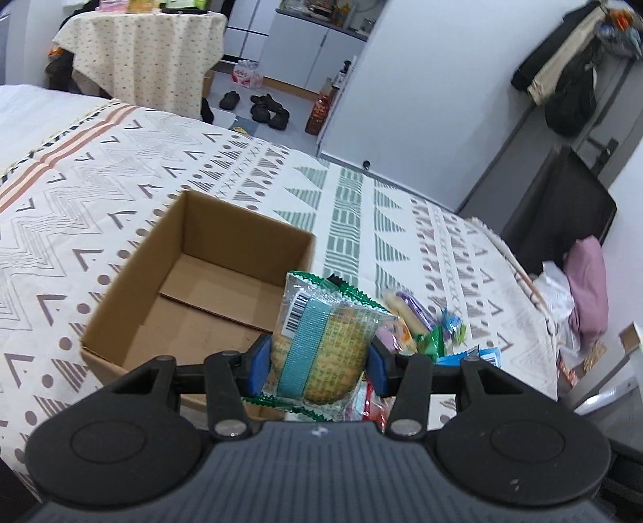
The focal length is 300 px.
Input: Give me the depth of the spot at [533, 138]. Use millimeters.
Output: 1116
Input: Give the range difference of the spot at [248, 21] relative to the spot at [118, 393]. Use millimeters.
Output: 2165
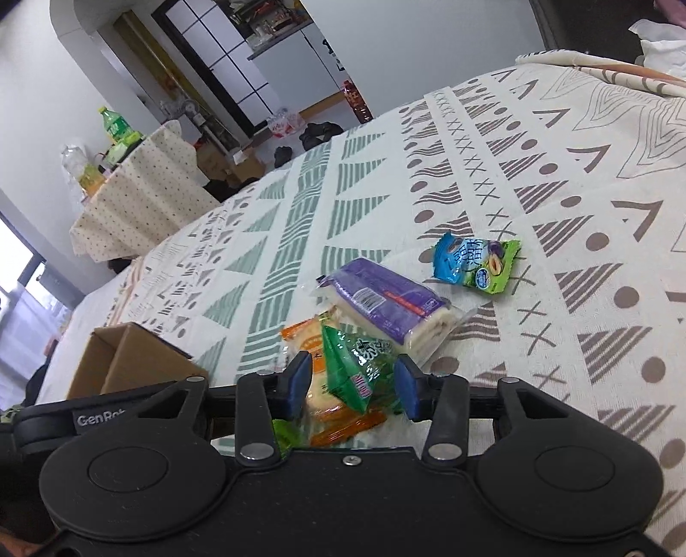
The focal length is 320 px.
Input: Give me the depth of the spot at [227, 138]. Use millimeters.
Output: 2923
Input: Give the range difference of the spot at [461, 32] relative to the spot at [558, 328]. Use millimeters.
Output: 817
